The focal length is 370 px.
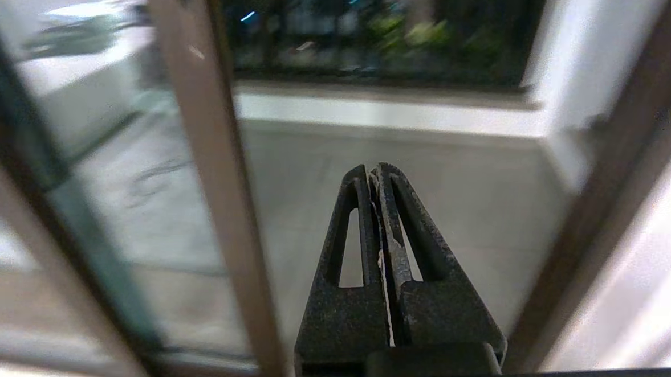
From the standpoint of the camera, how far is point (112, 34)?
48.7 centimetres

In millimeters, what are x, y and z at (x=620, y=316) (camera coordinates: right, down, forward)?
(326, 147, 405)

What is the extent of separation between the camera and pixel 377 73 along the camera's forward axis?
2282 millimetres

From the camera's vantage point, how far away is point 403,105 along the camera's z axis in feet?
6.94

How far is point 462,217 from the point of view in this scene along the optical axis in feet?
5.31

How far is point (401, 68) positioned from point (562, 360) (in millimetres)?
1998

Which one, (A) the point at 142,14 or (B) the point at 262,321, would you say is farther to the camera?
(B) the point at 262,321

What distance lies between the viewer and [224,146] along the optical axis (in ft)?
1.80

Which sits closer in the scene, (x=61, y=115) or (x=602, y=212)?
(x=602, y=212)

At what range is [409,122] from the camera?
2189mm

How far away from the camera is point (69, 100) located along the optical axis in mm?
575

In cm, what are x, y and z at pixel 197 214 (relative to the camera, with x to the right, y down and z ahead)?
(-25.5, 4.8, 67.5)

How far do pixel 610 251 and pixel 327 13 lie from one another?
2025 millimetres

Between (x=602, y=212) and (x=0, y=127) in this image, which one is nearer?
(x=602, y=212)

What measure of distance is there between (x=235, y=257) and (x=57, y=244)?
36.9 centimetres

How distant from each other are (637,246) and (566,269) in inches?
4.36

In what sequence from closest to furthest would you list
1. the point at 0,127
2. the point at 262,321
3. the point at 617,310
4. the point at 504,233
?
the point at 617,310, the point at 0,127, the point at 262,321, the point at 504,233

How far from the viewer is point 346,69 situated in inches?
90.25

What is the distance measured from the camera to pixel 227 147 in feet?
1.80

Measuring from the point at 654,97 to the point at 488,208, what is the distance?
1.37 meters

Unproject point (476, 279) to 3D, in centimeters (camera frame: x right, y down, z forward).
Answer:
(53.3, 34.5, 136.4)

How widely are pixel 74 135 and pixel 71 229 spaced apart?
0.22 meters

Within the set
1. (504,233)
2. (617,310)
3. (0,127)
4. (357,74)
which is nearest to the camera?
(617,310)
